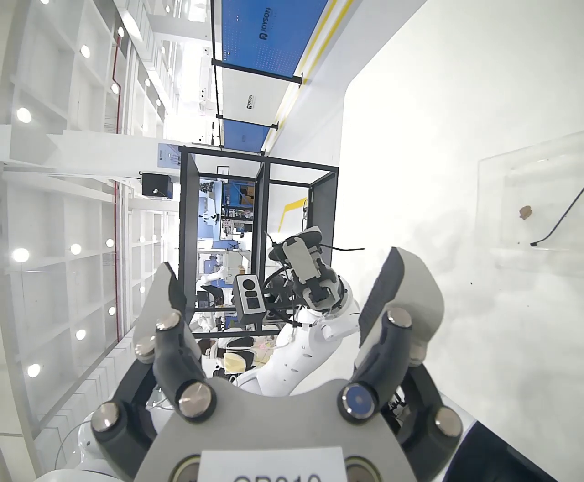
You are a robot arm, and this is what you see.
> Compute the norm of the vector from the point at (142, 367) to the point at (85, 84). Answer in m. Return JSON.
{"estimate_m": 4.62}
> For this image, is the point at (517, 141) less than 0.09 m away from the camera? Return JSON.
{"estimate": false}
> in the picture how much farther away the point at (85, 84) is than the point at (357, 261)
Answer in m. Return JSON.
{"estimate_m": 2.42}
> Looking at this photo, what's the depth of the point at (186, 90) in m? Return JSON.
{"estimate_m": 4.61}
